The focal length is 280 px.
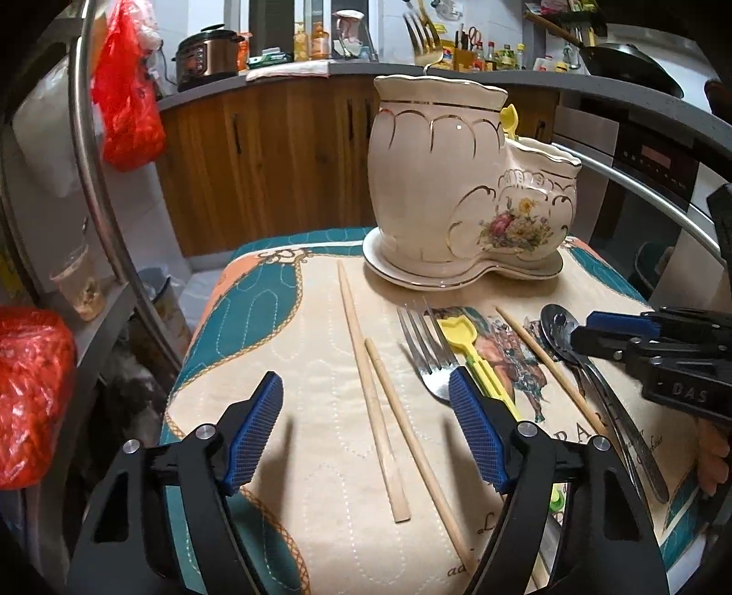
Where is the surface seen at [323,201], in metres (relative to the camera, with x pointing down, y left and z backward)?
(-0.392, 0.167, -1.031)

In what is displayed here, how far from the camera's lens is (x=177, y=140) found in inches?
29.06

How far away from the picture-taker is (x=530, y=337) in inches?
6.78

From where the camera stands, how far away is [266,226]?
3.477 ft

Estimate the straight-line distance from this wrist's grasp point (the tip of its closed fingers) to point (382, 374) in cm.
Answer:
3.0

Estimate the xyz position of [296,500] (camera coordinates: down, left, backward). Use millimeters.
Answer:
(90, 32, -103)

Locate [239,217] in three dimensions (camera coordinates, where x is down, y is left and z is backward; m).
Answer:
(-0.340, 0.509, -1.009)

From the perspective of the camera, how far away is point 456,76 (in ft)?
2.39

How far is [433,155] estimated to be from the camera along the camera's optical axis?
0.14 metres

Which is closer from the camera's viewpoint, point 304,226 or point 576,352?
point 576,352

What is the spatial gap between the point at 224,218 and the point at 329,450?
3.658 feet

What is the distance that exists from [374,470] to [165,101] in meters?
1.18

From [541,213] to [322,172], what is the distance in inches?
36.89

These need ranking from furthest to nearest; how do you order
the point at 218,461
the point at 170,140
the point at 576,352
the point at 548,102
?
the point at 170,140
the point at 548,102
the point at 576,352
the point at 218,461

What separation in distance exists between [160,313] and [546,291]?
2.591 ft

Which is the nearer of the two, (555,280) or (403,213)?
(403,213)

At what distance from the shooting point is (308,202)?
1025 mm

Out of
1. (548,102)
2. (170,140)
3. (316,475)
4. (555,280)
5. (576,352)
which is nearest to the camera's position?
(316,475)

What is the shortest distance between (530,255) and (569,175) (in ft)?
0.24

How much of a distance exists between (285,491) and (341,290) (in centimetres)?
14.6

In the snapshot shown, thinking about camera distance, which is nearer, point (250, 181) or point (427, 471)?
point (427, 471)

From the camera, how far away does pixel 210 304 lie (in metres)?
0.21

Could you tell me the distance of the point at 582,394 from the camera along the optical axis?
5.40 inches

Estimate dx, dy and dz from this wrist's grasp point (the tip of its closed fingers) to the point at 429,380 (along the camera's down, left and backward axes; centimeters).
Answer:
(0.9, -3.6, -2.3)

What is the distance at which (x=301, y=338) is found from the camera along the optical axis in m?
0.18

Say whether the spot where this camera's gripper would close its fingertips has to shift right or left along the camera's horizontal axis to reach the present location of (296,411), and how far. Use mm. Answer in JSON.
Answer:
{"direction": "left", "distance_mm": 37}

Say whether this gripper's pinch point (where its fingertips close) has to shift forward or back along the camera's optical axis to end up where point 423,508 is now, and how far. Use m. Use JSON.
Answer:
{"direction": "back", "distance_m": 0.030}
